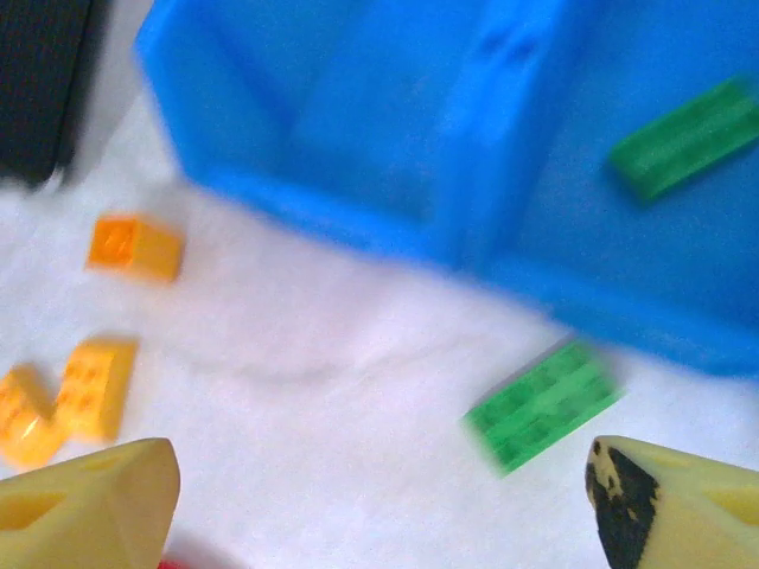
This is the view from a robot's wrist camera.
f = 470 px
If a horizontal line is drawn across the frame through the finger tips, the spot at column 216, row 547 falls below it.
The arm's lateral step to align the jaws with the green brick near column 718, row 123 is 15.6 centimetres right.
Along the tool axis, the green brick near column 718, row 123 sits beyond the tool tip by 15.7 centimetres.
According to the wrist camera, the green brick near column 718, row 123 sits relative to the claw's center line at 4.6 centimetres up.
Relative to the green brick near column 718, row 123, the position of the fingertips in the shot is lower.
